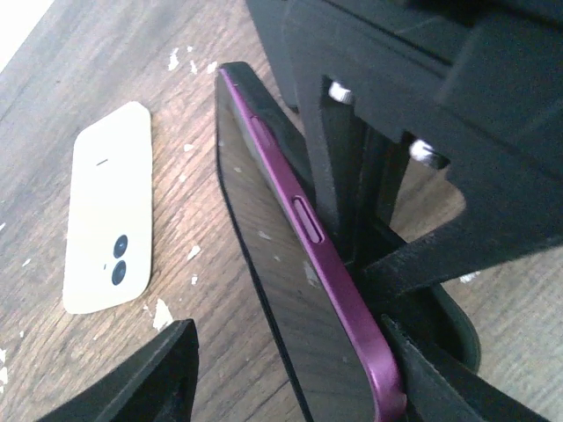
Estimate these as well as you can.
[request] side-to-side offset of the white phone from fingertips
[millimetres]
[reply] 122 mm left.
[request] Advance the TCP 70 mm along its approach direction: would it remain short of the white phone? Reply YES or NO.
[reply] YES.
